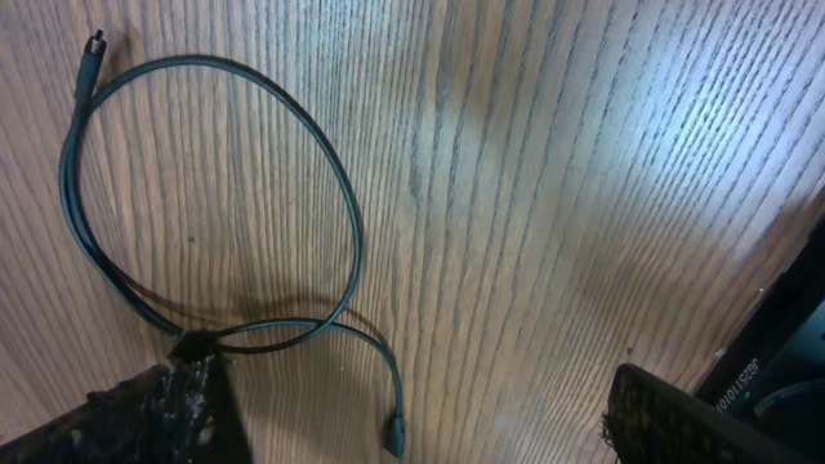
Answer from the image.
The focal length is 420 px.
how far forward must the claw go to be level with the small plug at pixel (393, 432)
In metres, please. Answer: 0.146 m
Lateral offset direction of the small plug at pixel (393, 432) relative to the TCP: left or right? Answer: left
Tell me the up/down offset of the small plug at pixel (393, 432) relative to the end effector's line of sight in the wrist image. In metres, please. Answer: 0.193 m down
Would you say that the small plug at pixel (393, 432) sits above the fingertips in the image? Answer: no
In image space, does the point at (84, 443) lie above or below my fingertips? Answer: below
